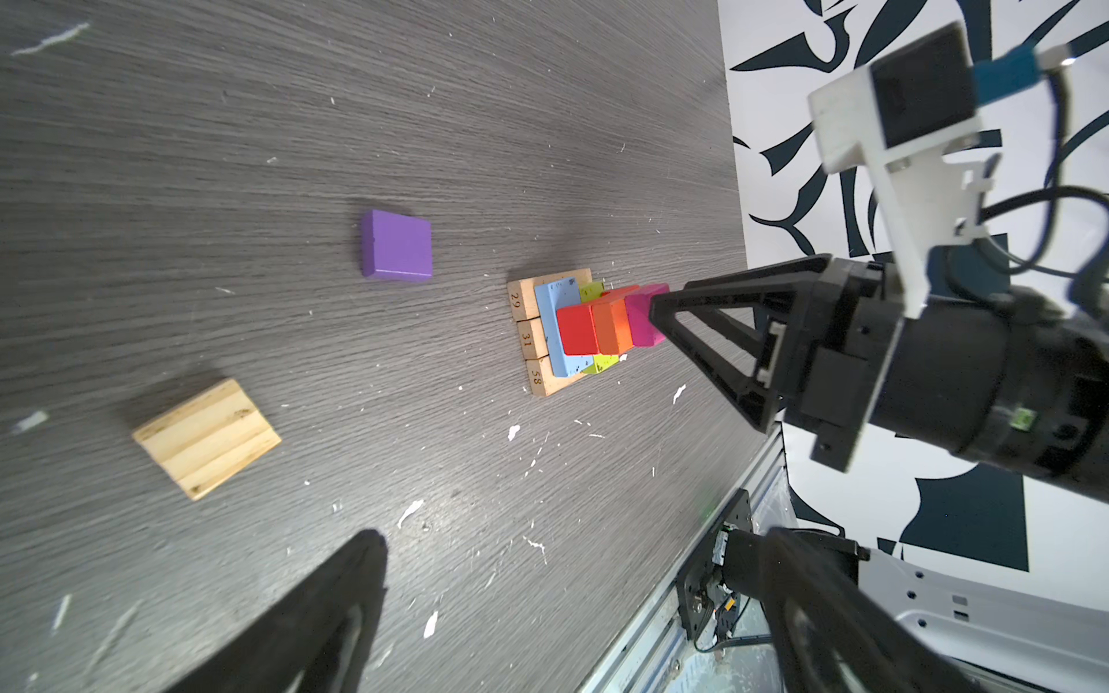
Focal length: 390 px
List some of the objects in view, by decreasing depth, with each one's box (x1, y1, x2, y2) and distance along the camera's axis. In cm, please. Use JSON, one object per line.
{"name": "wooden block", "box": [526, 356, 586, 397], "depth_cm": 26.2}
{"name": "wooden block", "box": [516, 318, 548, 360], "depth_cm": 25.8}
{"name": "wooden block", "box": [507, 268, 592, 322], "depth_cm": 25.4}
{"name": "light blue block", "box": [534, 278, 594, 378], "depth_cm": 25.2}
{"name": "red block", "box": [556, 302, 599, 356], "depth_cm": 24.5}
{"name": "orange block", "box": [588, 285, 639, 356], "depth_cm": 22.4}
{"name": "purple block", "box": [361, 210, 433, 281], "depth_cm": 19.3}
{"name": "wooden block", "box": [133, 379, 281, 500], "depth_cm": 13.9}

